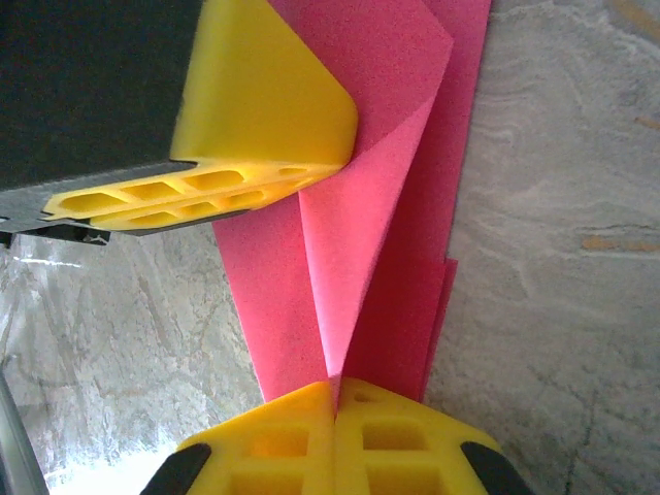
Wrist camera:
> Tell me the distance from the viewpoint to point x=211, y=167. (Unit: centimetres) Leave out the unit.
7.0
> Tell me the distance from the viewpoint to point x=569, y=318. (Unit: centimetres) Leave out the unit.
7.1
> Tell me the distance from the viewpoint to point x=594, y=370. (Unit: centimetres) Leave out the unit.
6.8
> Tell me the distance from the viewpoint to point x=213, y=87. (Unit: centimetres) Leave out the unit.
6.5
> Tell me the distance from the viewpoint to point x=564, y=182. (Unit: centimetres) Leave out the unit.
7.5
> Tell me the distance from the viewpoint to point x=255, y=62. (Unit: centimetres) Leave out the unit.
6.9
